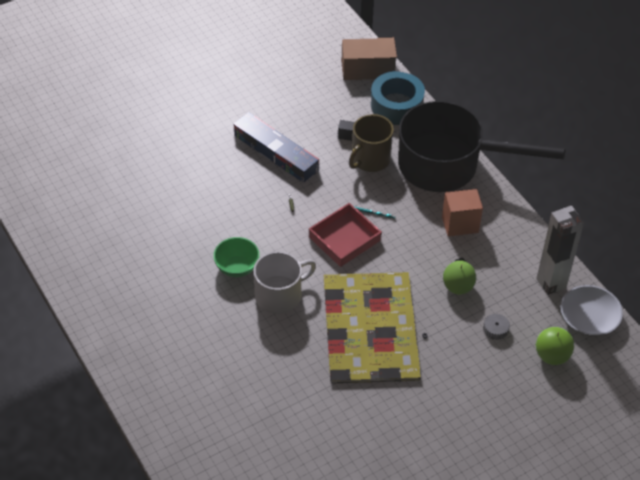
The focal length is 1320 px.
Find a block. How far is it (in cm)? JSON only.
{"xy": [462, 212], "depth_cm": 257.5}
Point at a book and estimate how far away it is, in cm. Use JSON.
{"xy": [371, 328], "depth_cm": 247.2}
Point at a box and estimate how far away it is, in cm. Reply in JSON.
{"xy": [559, 250], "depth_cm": 243.3}
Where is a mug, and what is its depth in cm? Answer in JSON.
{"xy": [279, 281], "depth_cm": 254.7}
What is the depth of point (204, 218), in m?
2.649
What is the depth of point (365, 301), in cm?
251.1
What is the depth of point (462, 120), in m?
2.746
